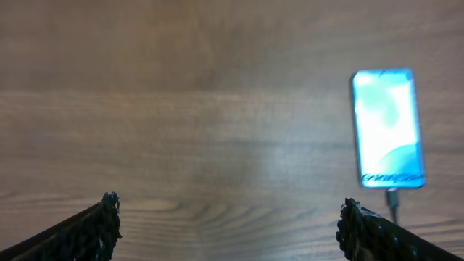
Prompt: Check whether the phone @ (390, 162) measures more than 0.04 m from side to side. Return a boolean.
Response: True

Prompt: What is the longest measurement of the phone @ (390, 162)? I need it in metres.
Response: 0.159 m

